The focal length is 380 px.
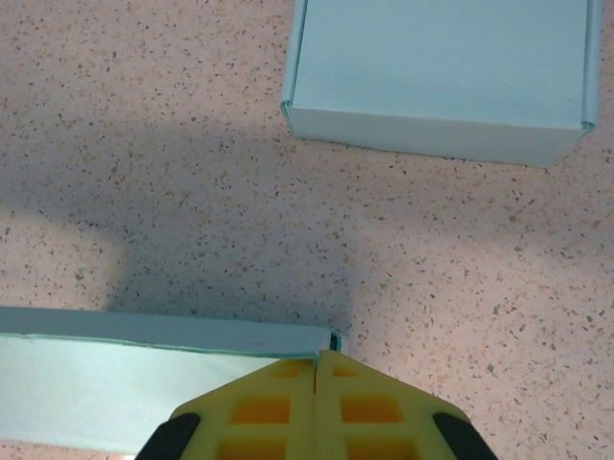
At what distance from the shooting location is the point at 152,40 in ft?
0.85

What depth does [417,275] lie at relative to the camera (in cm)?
21.5

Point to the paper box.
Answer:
[145, 368]

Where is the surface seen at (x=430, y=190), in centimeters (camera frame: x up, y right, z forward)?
(2.6, 7.2, 22.1)

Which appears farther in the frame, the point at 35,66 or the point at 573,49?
the point at 35,66

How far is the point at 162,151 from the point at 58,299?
0.385 feet

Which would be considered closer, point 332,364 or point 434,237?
point 332,364

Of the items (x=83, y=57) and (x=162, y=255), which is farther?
(x=83, y=57)

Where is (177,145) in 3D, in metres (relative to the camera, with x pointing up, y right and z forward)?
(0.058, -0.086, 0.246)

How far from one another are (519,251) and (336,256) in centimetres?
10.3

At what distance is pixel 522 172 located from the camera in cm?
21.5

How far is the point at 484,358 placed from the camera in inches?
8.03

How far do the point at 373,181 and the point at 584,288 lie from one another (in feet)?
0.42

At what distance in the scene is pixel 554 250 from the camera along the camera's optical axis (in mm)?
207

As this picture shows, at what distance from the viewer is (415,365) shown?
0.21m

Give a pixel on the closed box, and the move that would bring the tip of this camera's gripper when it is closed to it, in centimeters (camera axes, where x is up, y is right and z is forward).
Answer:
(436,67), offset (11.8, 6.3, 9.4)

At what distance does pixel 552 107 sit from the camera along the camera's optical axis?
177 mm

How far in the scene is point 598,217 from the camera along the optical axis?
0.678 feet

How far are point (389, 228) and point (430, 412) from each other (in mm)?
164
